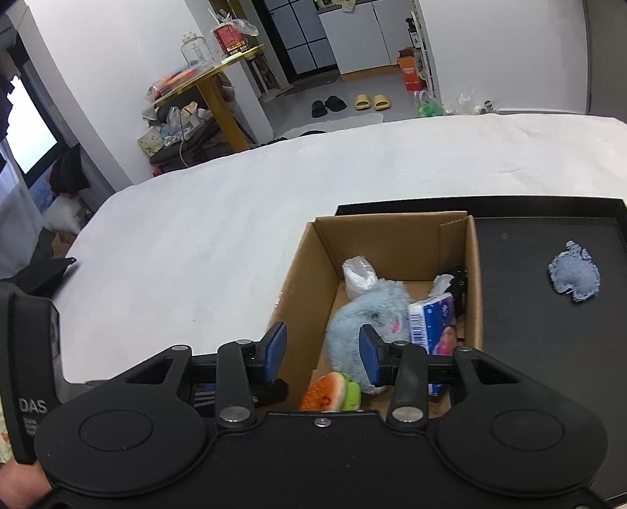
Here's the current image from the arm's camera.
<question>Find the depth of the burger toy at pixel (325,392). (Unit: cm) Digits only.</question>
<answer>20.5</answer>
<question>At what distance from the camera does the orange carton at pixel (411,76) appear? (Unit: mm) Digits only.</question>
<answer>1704</answer>
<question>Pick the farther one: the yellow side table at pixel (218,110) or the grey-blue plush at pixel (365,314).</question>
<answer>yellow side table</answer>
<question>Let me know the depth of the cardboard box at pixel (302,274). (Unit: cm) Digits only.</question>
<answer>26.9</answer>
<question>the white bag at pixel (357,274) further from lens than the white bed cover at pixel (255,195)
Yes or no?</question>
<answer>No.</answer>
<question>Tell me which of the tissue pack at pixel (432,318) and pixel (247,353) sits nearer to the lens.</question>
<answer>pixel (247,353)</answer>
